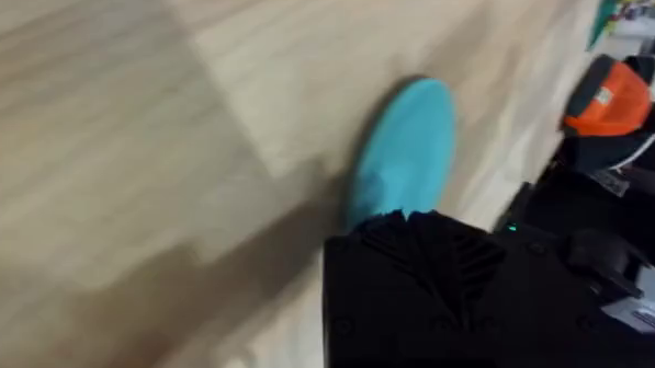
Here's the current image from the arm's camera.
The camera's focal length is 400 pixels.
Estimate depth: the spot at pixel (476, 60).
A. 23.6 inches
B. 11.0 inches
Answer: B
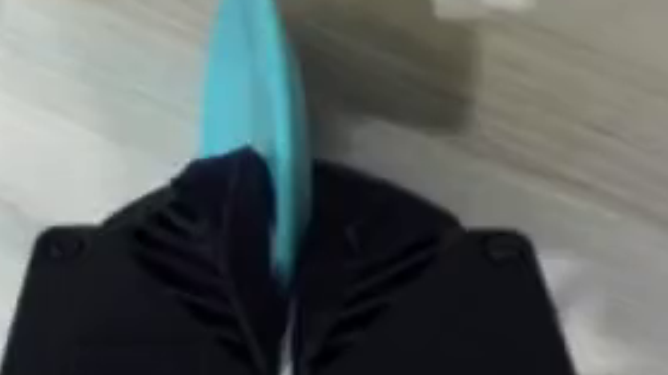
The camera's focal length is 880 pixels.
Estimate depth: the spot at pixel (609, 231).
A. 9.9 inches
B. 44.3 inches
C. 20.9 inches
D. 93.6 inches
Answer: A
